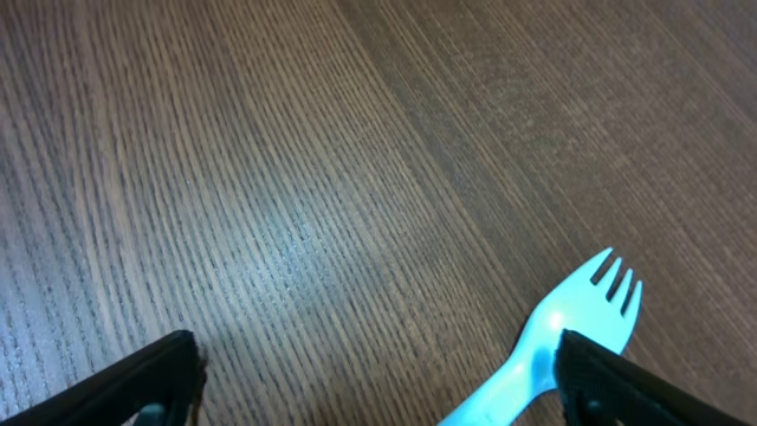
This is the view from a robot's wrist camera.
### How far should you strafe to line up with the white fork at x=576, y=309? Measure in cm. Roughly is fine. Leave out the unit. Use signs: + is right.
6

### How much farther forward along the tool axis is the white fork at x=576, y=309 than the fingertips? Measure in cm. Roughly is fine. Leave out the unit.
3

